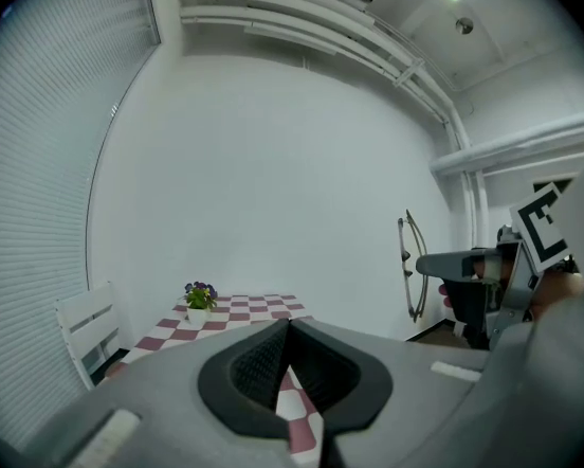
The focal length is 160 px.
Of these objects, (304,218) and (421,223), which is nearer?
(304,218)

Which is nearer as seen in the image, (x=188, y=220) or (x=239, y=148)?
(x=188, y=220)

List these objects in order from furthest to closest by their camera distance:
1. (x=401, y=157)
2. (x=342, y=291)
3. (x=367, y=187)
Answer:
(x=401, y=157)
(x=367, y=187)
(x=342, y=291)

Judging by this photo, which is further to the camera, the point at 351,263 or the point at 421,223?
the point at 421,223

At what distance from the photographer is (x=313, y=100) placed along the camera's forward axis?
105.3 centimetres

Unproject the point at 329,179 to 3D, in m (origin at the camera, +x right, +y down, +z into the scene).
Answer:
(0.252, -0.369, 1.041)

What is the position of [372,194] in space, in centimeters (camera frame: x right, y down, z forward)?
(62.3, -31.2, 115.3)

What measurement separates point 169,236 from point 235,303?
1.673ft

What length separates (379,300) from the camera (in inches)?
44.55

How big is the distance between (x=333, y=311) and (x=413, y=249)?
97.4cm

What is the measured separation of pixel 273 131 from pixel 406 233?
135.3 cm

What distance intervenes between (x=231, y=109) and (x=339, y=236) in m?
1.104

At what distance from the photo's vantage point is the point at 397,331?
1.202 m

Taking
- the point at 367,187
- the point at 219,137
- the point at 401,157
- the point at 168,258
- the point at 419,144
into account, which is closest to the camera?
the point at 168,258

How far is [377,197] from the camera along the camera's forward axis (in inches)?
45.82

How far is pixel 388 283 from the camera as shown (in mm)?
1168

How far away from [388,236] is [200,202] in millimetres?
1350

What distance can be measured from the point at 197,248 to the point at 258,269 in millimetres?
359

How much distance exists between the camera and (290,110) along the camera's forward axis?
988 mm

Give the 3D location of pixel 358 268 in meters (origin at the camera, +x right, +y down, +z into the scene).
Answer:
(0.472, 0.241, 1.076)

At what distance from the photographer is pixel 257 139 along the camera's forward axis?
0.910 metres

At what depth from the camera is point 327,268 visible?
1002 millimetres

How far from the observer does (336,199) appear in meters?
1.050
